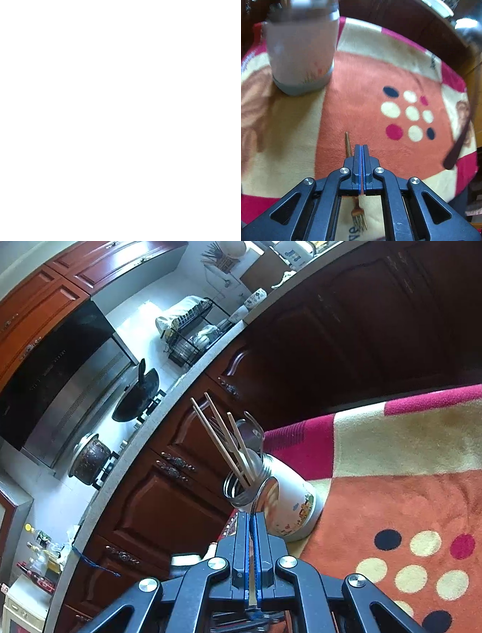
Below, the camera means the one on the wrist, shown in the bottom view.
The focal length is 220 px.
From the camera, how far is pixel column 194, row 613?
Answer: 4.8 centimetres.
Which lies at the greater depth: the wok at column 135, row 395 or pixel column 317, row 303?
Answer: The wok at column 135, row 395.
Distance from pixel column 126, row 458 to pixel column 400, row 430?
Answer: 79.3 centimetres.
